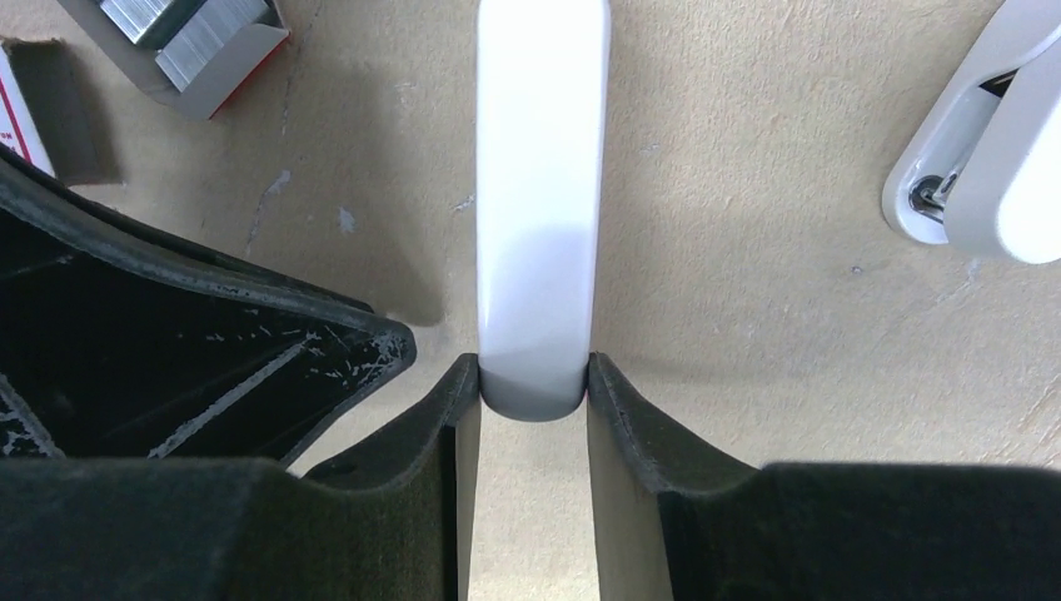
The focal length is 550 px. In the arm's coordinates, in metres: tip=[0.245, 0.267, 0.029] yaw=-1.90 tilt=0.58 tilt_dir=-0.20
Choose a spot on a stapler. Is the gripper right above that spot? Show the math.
Stapler: pixel (538, 188)
Where the gripper would land: (534, 364)
Error right in the picture ≈ 0.002 m
Error up in the picture ≈ 0.048 m
Picture right, in the arm's axes = (cos(yaw), sin(yaw)) = (cos(-1.90), sin(-1.90)) = (-0.323, -0.946)
Picture up, in the arm's axes = (-sin(yaw), cos(yaw)) = (0.946, -0.323)
Move = error right * picture right + error up * picture up = 0.002 * (-0.323, -0.946) + 0.048 * (0.946, -0.323) = (0.045, -0.017) m
Goal = tip + move = (0.245, 0.267) + (0.045, -0.017) = (0.290, 0.250) m
Length of the move = sqrt(0.045^2 + (-0.017)^2) = 0.048 m
Lined up (within 0.02 m)? 0.048 >= 0.02, so no
